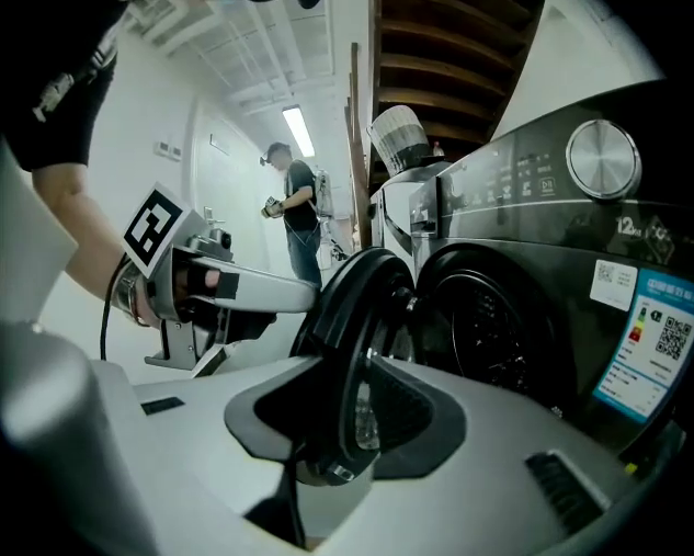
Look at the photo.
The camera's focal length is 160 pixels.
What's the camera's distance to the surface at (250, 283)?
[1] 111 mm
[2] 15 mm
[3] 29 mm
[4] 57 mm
1
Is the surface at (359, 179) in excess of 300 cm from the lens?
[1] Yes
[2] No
2
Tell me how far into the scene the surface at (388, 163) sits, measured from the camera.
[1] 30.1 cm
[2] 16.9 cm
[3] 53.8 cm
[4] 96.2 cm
4
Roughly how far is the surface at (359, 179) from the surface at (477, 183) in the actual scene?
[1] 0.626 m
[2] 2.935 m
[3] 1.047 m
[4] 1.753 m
4
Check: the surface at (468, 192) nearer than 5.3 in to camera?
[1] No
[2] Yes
1
